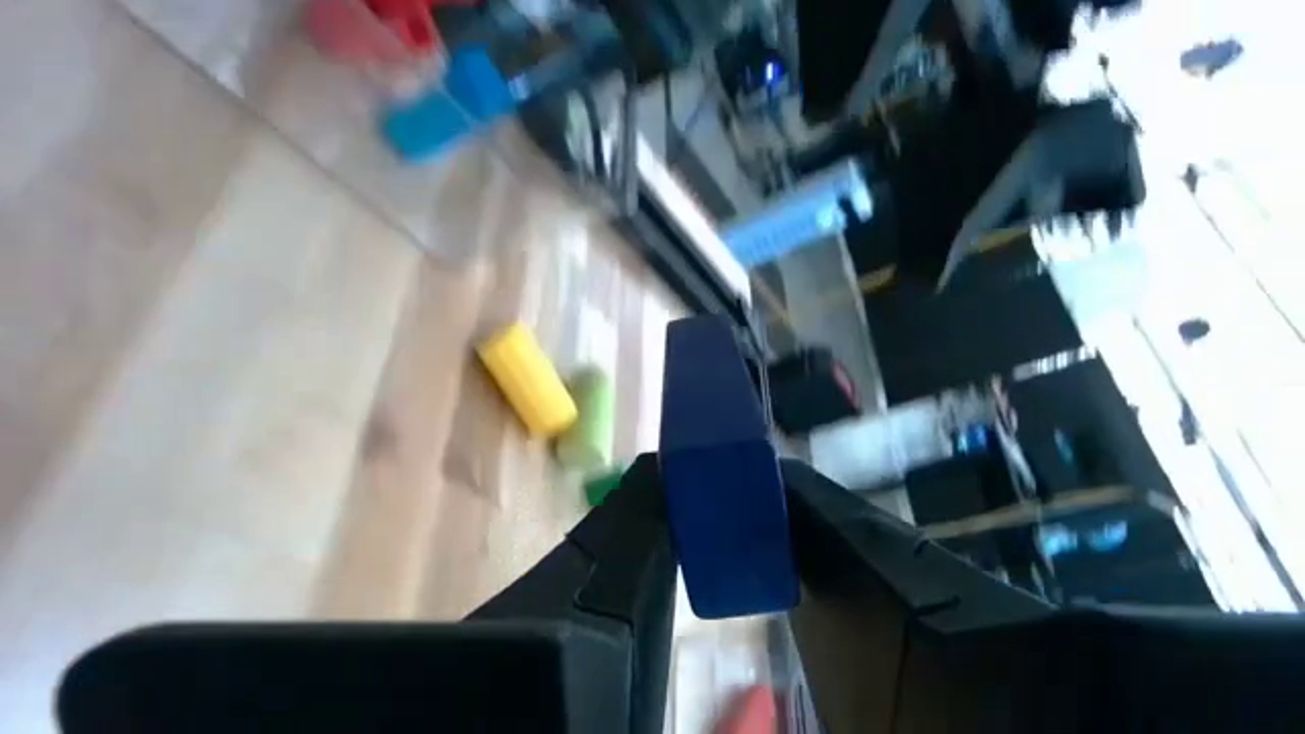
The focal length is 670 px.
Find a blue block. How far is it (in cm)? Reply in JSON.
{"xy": [718, 459], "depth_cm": 8.5}
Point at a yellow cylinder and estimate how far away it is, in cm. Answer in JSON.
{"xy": [518, 365], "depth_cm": 35.6}
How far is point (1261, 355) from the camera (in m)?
2.749
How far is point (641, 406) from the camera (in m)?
0.504
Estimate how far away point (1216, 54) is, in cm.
295.8
